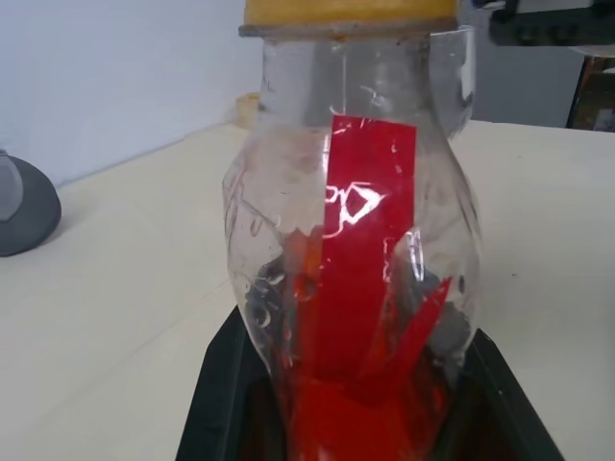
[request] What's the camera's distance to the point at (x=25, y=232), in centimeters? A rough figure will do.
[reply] roughly 38cm
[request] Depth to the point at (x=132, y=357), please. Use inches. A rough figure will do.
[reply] roughly 10in
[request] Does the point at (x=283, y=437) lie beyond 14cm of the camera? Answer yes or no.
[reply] no
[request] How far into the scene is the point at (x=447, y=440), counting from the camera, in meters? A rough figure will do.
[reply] roughly 0.07m
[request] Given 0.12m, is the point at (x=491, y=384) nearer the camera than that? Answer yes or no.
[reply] yes
